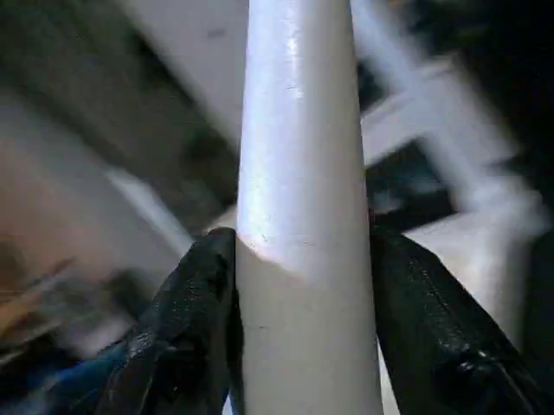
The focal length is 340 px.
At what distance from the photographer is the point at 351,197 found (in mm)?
92

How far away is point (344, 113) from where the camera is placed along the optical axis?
0.099m

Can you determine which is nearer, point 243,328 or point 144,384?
point 144,384

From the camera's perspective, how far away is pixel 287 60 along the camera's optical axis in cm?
10.1

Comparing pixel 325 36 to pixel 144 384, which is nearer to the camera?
pixel 144 384

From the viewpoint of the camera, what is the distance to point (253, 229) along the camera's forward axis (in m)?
0.089

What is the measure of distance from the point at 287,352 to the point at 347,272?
2.4cm

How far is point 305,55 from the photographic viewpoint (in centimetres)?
10.1

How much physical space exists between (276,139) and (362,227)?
3.4cm

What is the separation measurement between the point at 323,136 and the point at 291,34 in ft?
0.118

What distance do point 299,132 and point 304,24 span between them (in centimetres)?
3.8

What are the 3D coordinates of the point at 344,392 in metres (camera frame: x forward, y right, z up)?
(0.079, 0.016, -0.043)

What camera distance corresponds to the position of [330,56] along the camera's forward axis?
0.337ft

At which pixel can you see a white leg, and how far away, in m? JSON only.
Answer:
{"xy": [299, 173], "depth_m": 0.089}

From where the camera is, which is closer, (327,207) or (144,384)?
(144,384)

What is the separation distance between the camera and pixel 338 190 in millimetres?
90

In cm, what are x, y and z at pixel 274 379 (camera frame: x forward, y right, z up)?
(7.9, -0.1, -4.0)

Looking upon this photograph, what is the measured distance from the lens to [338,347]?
80 mm
